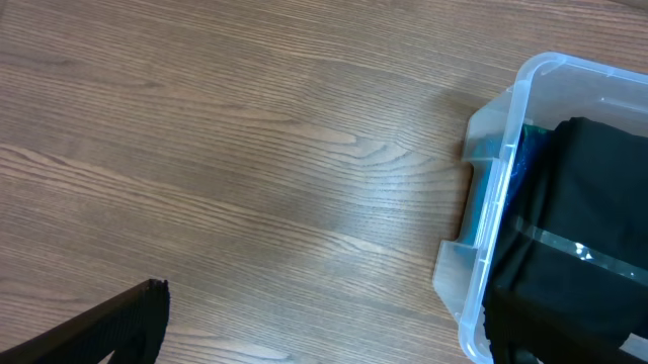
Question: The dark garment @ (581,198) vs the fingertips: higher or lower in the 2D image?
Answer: Higher

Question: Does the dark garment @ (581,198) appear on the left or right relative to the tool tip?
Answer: Right

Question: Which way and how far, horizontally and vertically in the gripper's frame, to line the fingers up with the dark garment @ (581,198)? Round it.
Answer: 25 cm right / 8 cm down

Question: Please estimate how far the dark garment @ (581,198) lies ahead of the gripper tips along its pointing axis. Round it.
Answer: 21 cm

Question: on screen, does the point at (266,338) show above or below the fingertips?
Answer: Below

